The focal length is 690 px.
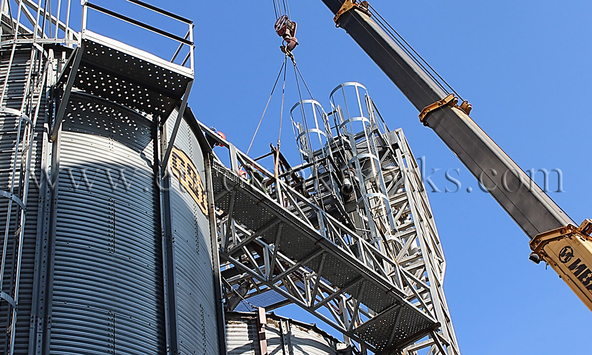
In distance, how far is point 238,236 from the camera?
74.3 ft

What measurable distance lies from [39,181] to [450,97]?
11095 millimetres

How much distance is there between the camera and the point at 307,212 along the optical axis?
2359 cm

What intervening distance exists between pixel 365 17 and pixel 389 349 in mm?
10672

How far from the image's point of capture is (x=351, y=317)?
69.9ft

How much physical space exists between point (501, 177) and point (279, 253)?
788cm

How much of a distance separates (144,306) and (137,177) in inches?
105

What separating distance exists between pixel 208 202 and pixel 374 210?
30.7 ft

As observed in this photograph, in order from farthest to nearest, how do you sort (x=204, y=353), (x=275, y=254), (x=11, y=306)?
(x=275, y=254) > (x=204, y=353) > (x=11, y=306)

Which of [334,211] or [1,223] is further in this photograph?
[334,211]

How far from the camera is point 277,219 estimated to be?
18.7 meters

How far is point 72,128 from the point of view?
12711mm

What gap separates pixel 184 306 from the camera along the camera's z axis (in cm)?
1234

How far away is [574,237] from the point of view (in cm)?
1441

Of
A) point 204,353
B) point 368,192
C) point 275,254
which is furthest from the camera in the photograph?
point 368,192

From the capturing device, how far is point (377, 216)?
23922 mm

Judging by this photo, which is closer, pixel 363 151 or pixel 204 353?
pixel 204 353

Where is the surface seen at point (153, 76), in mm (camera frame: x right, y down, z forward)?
(-2792, -1979, 13609)

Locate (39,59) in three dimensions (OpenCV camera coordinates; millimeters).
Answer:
(-4865, -2243, 13172)

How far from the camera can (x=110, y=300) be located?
1108 centimetres

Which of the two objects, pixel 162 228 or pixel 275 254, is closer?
pixel 162 228

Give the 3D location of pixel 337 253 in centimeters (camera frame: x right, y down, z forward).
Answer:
(115, 213, 1941)

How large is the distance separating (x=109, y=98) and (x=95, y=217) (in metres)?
2.88
